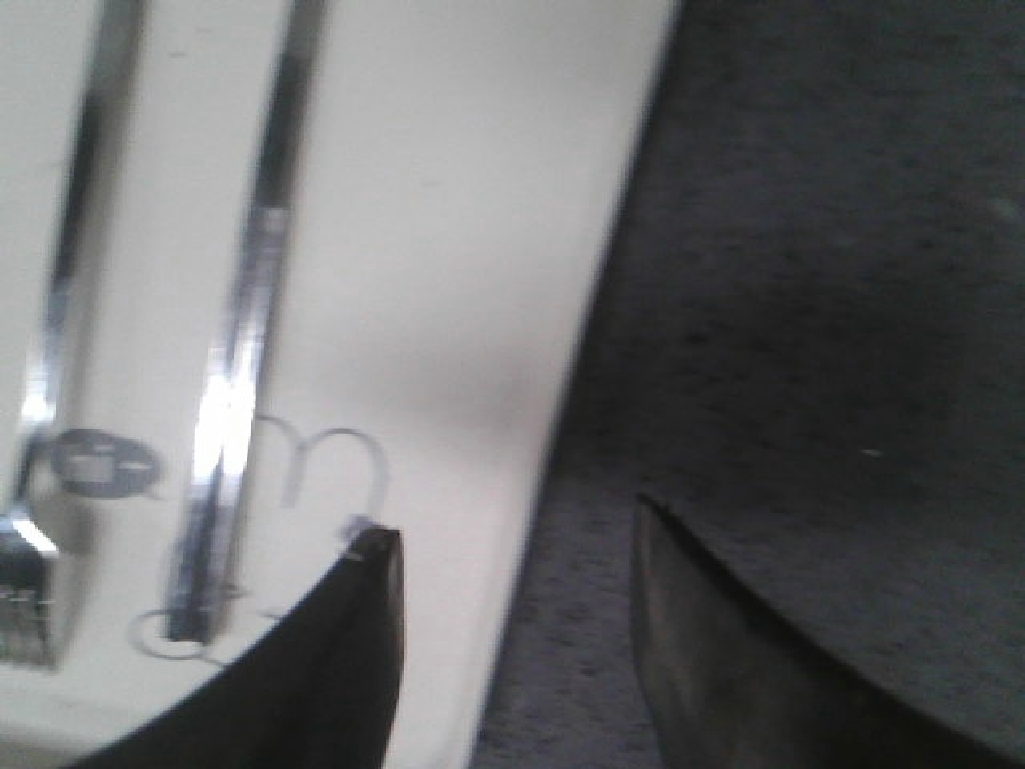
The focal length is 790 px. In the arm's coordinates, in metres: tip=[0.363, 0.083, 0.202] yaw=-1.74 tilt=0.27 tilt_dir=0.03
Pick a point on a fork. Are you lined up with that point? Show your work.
Fork: at (29, 556)
Spot straight below the gripper: (542, 462)
Offset right in the picture ≈ -0.127 m
Offset up in the picture ≈ -0.020 m
Picture right, in the arm's axes = (cos(yaw), sin(yaw)) = (cos(-1.74), sin(-1.74)) = (-0.168, -0.986)
Picture up, in the arm's axes = (-sin(yaw), cos(yaw)) = (0.986, -0.168)
Move = offset right * picture right + offset up * picture up = -0.127 * (-0.168, -0.986) + (-0.020) * (0.986, -0.168) = (0.002, 0.129) m
Target = tip + move = (0.363, 0.083) + (0.002, 0.129) = (0.365, 0.212) m
Distance to move = sqrt(0.002^2 + 0.129^2) = 0.129 m
Lined up (within 0.02 m)? 0.129 >= 0.02, so no
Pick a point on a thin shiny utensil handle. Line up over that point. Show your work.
Thin shiny utensil handle: at (221, 441)
Spot straight below the gripper: (542, 462)
Offset right in the picture ≈ -0.083 m
Offset up in the picture ≈ 0.006 m
Picture right, in the arm's axes = (cos(yaw), sin(yaw)) = (cos(-1.74), sin(-1.74)) = (-0.168, -0.986)
Picture up, in the arm's axes = (-sin(yaw), cos(yaw)) = (0.986, -0.168)
Move = offset right * picture right + offset up * picture up = -0.083 * (-0.168, -0.986) + 0.006 * (0.986, -0.168) = (0.020, 0.081) m
Target = tip + move = (0.363, 0.083) + (0.020, 0.081) = (0.383, 0.164) m
Distance to move = sqrt(0.020^2 + 0.081^2) = 0.083 m
Lined up before moving (within 0.02 m)? 0.083 >= 0.02, so no
